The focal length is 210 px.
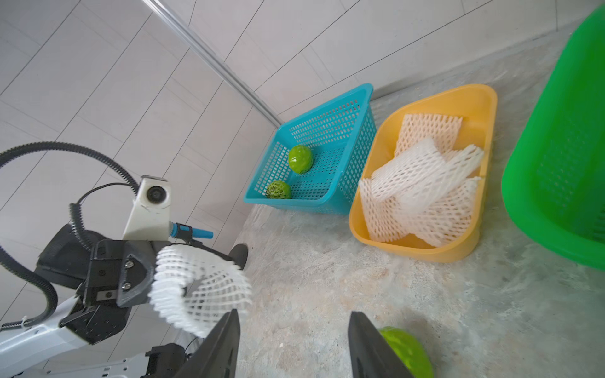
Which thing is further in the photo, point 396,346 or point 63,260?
point 63,260

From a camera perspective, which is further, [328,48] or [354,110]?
[328,48]

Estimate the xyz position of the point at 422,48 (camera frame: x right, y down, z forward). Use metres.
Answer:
(0.266, -0.291, 0.437)

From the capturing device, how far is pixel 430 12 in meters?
0.38

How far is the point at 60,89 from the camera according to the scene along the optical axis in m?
0.56

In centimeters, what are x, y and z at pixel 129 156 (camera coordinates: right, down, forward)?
(-50.2, -12.6, 65.0)

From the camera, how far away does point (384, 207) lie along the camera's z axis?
1.101ft

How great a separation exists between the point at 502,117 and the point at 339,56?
0.37 m

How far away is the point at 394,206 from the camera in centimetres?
32.6

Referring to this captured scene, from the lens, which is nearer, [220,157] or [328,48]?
[328,48]

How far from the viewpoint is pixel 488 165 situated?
23.8 cm

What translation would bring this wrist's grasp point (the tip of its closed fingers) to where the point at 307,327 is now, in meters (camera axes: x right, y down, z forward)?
(0.026, 0.168, 0.296)

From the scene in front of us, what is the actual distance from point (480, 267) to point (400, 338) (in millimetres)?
128

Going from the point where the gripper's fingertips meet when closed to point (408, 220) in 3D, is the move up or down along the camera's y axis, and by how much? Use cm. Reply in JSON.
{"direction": "up", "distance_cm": 2.4}

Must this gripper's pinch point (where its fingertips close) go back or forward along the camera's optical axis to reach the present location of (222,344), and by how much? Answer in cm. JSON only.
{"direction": "back", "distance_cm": 2.1}

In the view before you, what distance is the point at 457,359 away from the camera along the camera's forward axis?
233 mm

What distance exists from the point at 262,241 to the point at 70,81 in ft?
2.16

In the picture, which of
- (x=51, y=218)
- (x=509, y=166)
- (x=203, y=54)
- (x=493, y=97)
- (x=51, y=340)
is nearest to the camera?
(x=509, y=166)

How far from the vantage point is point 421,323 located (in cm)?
27.1

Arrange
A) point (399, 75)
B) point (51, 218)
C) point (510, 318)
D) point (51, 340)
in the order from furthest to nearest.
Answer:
1. point (51, 218)
2. point (399, 75)
3. point (51, 340)
4. point (510, 318)

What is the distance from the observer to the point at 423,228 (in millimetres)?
268

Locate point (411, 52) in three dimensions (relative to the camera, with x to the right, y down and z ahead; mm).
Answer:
(252, -295, 453)

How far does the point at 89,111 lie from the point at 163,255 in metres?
0.67

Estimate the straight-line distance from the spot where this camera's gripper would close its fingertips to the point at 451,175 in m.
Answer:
0.26

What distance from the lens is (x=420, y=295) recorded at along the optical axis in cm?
28.6

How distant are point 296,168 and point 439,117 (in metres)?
0.35

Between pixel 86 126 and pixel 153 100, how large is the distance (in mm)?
186
